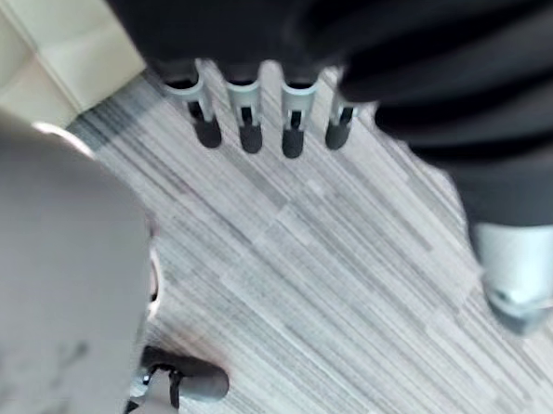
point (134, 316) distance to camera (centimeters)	10.6
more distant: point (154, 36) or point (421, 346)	point (421, 346)
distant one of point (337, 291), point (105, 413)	point (337, 291)
